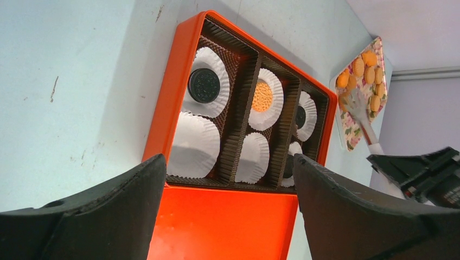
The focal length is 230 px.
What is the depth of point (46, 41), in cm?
21.0
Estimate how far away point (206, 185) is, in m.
0.286
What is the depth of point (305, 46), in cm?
46.2
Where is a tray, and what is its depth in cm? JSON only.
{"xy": [350, 132], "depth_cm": 62.4}
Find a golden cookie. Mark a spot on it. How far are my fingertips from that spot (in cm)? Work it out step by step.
Where the fingertips would meet: at (228, 158), depth ≈ 14.9 cm
Golden cookie: at (262, 100), depth ≈ 37.6 cm
Ahead = object depth - fingertip depth = 37.6 - 14.9 = 22.7 cm
Right of the fingertips ≈ 5.3 cm
Down from the fingertips ≈ -6.7 cm
Straight-line distance = √(ahead² + right² + down²) = √(22.7² + 5.3² + (-6.7)²) = 24.3 cm
